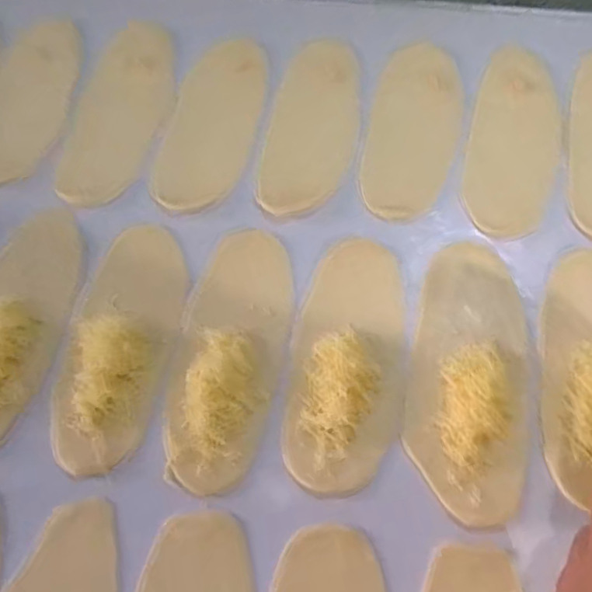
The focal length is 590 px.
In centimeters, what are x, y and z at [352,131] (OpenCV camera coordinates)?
(5.6, -16.4, 58.6)

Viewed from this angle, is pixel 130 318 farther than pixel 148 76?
No

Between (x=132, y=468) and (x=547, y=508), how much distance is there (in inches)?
12.57

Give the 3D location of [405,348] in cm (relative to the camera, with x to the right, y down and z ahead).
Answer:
(9.3, 4.4, 49.4)

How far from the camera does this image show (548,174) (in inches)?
22.57

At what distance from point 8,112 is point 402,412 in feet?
1.613

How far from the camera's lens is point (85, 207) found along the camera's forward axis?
548 mm

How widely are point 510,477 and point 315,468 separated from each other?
0.489ft

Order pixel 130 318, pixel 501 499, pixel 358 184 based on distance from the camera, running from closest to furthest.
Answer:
pixel 501 499 → pixel 130 318 → pixel 358 184

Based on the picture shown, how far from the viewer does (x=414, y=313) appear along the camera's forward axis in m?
0.508

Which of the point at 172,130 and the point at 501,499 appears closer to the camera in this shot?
the point at 501,499

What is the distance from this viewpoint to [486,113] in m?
0.596

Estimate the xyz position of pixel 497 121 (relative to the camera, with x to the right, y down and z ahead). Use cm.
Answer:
(20.4, -17.6, 59.2)

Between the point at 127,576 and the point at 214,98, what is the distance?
0.438 m

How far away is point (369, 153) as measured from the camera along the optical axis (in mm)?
577

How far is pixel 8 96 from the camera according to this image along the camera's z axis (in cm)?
61.0

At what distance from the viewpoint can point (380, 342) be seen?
49.7 centimetres

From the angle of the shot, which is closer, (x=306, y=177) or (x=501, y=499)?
(x=501, y=499)

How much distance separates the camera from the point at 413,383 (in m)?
0.479

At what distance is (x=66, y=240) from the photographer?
1.756ft

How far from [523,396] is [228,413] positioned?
23.8 cm

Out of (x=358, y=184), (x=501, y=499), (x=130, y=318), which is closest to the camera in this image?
(x=501, y=499)

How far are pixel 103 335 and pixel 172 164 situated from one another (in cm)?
18.3
